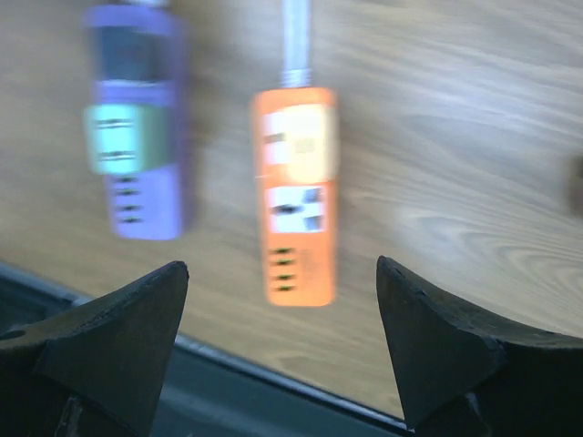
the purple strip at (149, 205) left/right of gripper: left
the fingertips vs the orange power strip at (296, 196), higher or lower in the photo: lower
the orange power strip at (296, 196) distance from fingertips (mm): 111
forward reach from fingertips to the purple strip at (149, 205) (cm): 9.9
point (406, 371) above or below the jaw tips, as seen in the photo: below
